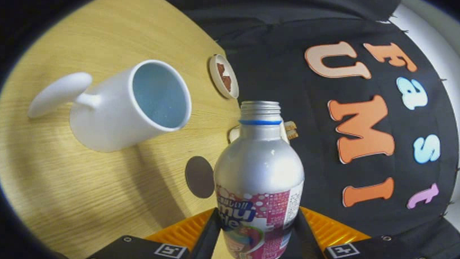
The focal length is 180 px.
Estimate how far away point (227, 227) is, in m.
0.12
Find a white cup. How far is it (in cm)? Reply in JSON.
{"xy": [134, 107], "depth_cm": 9.9}
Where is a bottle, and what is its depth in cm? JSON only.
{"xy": [259, 177], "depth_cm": 10.6}
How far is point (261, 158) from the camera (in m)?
0.11
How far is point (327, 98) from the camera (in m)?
0.77
